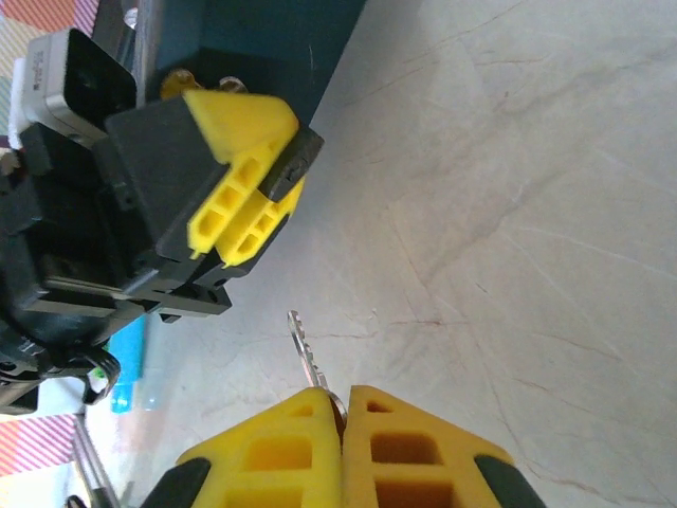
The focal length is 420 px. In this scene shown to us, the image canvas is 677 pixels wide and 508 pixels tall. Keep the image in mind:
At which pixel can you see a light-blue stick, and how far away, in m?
(128,365), 0.431 m

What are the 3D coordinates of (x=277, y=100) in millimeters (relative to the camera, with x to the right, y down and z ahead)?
(-22, -61, 163)

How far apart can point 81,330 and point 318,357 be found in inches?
4.32

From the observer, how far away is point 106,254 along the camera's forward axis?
0.150m

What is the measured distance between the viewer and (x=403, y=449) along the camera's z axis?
7.2 centimetres

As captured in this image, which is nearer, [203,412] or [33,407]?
[33,407]

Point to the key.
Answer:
(305, 355)

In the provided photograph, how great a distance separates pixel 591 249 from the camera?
0.124m

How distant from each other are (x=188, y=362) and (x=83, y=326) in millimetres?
202

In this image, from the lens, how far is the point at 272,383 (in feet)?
0.818

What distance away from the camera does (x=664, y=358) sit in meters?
0.108

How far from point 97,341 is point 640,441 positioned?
0.625 feet

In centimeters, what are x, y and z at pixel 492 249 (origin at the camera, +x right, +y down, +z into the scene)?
(5.7, -0.2, 14.9)

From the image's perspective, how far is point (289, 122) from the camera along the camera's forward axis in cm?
15.9

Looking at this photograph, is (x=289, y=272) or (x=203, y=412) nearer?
(x=289, y=272)

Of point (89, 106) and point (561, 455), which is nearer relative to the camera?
point (561, 455)

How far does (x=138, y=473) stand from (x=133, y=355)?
121 millimetres

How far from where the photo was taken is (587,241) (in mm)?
125

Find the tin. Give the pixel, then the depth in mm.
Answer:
(266, 43), 172 mm

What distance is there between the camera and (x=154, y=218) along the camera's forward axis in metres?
0.139
